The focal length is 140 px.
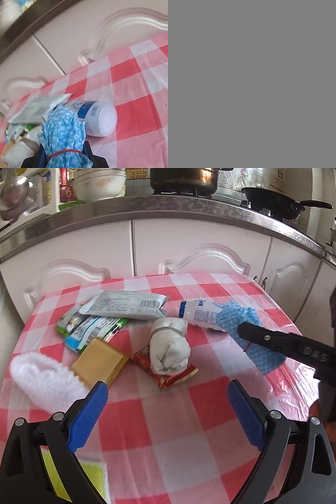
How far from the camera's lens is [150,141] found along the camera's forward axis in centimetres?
12.7

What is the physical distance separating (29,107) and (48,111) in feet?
0.26

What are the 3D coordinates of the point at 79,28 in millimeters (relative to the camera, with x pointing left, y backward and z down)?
(7, -323, -133)

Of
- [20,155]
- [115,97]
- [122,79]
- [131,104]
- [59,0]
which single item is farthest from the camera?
[59,0]

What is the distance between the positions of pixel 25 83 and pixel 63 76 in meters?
0.15

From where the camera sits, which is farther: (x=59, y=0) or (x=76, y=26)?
(x=76, y=26)

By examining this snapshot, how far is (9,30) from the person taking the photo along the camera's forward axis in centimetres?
31.5

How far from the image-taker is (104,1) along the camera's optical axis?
0.902ft

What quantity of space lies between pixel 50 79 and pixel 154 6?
0.35m

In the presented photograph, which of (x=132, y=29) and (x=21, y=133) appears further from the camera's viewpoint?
(x=132, y=29)

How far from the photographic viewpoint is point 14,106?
1.536ft

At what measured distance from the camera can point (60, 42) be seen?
0.35 meters

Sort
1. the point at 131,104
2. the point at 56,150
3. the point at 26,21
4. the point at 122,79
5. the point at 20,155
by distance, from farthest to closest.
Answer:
the point at 26,21, the point at 122,79, the point at 131,104, the point at 20,155, the point at 56,150

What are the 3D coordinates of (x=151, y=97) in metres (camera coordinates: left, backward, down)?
(-0.090, -0.171, 0.014)

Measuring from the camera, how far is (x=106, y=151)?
0.482 ft

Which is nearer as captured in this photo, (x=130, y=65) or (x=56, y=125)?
(x=56, y=125)

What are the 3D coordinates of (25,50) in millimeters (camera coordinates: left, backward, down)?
(162, -374, -101)

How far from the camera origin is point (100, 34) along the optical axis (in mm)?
325

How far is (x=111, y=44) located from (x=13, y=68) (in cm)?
30.7

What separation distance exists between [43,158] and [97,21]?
0.30m

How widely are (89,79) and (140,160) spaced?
205mm

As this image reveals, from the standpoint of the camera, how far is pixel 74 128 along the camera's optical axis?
10.9 cm

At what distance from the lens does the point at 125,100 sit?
19.5 cm
